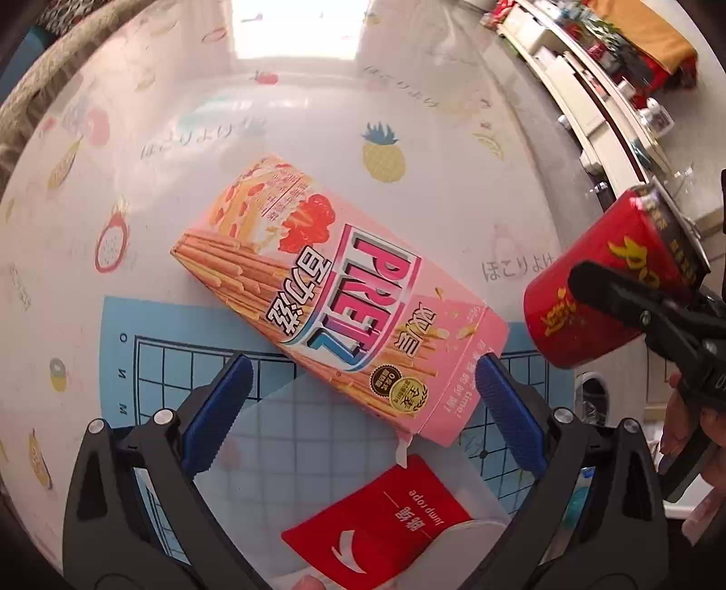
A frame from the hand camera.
- pixel of the pink snack box: (340, 309)
- point (492, 272) z distance from camera: 17.2 centimetres
- extra camera distance point (388, 193) compared to the blue grid mat at (159, 363): 5.4 centimetres
